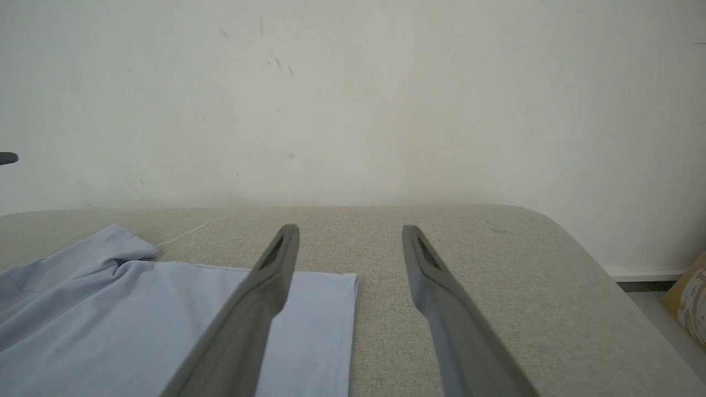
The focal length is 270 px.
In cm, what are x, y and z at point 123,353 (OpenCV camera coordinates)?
(-20.4, 14.1, 23.5)

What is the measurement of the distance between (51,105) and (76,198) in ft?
0.79

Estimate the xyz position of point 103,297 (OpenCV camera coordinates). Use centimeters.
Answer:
(-27.1, 11.0, 28.8)

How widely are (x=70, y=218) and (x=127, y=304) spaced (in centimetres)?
30.4

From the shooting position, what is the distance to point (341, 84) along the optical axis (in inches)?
18.65

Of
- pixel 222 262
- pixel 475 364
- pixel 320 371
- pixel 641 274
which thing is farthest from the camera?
pixel 641 274

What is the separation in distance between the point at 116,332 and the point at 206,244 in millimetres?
136

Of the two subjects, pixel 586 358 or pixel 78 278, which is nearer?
pixel 586 358

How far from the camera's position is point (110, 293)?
0.960 feet

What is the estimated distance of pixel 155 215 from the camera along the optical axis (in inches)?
17.50

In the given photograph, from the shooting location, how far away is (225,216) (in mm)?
433

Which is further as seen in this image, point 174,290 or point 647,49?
point 647,49

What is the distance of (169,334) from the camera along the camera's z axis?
251 mm

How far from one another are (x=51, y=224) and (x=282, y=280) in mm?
590

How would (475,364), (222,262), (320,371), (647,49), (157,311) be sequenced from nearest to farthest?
(475,364), (320,371), (157,311), (222,262), (647,49)

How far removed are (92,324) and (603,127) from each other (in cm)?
79.6

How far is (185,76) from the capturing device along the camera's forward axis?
0.48 metres

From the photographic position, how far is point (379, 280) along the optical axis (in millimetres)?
298

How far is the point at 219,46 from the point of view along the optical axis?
1.482ft

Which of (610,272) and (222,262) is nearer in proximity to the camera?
(222,262)

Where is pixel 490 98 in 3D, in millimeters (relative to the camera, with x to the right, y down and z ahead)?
(242, -172, 469)

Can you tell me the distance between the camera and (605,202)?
0.56 m

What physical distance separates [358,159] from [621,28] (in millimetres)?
476
